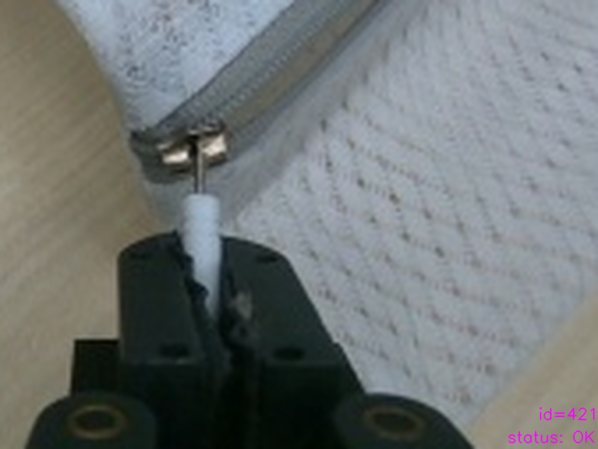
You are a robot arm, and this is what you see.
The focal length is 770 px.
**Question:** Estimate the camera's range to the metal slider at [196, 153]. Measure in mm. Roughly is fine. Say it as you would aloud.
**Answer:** One hundred twelve millimetres.

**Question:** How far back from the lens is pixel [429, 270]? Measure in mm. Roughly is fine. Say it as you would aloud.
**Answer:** One hundred forty-seven millimetres.

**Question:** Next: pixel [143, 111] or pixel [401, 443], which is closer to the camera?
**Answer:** Pixel [401, 443].

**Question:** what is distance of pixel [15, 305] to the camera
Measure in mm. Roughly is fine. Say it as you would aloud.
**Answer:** One hundred seventeen millimetres.

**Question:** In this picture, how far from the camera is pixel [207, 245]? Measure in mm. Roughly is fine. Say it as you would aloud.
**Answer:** One hundred seven millimetres.

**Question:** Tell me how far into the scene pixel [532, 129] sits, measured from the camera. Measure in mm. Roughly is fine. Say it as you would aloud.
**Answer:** One hundred sixty-two millimetres.

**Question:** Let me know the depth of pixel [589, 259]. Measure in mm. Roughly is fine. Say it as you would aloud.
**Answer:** One hundred fifty-nine millimetres.

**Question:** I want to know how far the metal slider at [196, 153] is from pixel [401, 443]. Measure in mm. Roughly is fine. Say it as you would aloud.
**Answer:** Fifty-six millimetres.

